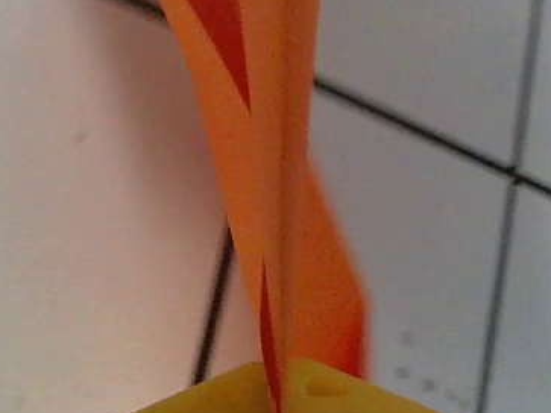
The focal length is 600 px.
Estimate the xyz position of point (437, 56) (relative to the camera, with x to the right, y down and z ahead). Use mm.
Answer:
(49, -45, 180)

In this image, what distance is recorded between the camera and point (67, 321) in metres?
0.120

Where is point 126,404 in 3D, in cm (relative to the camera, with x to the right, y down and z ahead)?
(-3.1, 4.1, 12.7)

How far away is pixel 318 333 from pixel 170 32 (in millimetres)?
82

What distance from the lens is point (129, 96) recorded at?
4.97 inches

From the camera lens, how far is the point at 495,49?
195mm

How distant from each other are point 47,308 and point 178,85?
0.179 ft

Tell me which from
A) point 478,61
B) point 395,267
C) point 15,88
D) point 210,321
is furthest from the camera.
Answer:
point 478,61

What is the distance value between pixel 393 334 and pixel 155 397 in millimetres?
70

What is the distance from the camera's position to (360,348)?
6.38 inches

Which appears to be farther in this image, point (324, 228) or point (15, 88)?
point (324, 228)

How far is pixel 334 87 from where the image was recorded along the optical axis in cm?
15.8

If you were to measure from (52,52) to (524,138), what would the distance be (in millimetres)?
155

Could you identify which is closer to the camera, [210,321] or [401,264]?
[210,321]

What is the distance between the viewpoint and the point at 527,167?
0.204 metres

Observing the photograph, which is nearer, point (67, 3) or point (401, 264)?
point (67, 3)

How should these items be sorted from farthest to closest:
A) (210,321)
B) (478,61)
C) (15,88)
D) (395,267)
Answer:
1. (478,61)
2. (395,267)
3. (210,321)
4. (15,88)

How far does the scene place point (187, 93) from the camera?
134 millimetres

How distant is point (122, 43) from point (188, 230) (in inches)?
1.70

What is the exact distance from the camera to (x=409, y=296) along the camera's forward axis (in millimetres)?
173

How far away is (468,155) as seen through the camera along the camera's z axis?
0.187 m

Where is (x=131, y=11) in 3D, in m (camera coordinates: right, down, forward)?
(-0.031, -0.042, 0.126)

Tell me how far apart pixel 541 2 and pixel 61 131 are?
0.175 metres
